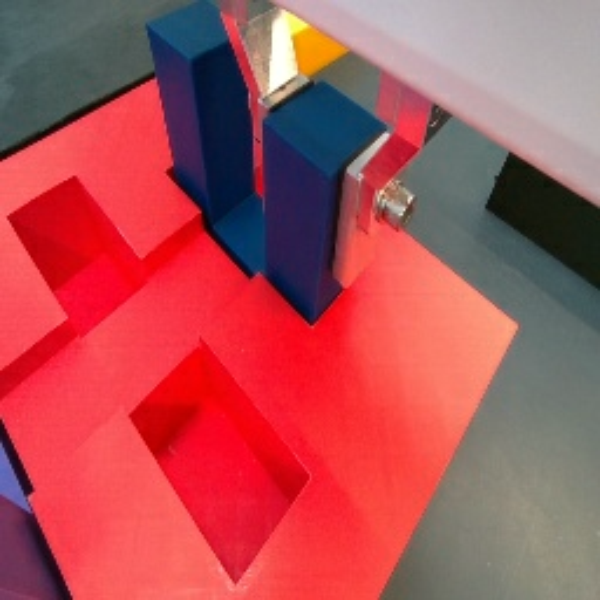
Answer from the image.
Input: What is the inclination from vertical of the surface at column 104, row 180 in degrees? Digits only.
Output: 89
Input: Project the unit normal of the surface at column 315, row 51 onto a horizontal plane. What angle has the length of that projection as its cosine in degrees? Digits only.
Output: 0
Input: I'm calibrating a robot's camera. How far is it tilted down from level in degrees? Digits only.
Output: 52
